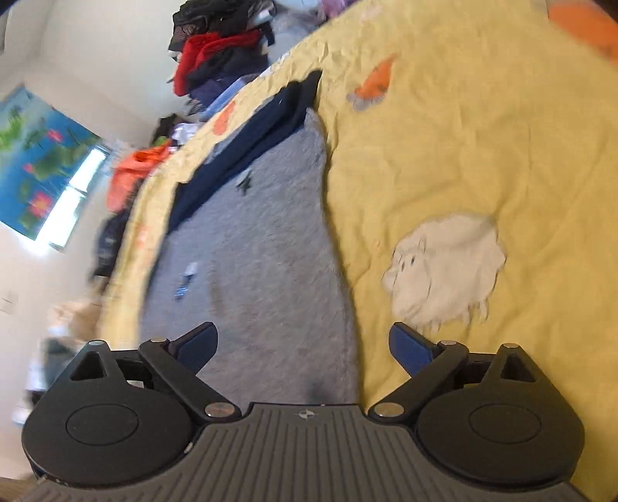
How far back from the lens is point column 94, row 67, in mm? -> About 1858 mm from the camera.
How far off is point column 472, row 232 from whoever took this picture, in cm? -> Its depth is about 14.1 cm.
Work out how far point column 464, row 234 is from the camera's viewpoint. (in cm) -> 14.4 cm, roughly.
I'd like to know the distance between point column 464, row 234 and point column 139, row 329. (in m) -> Approximately 0.522 m.
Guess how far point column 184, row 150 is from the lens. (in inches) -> 33.2 in or so.
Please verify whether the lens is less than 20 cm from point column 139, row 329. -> No
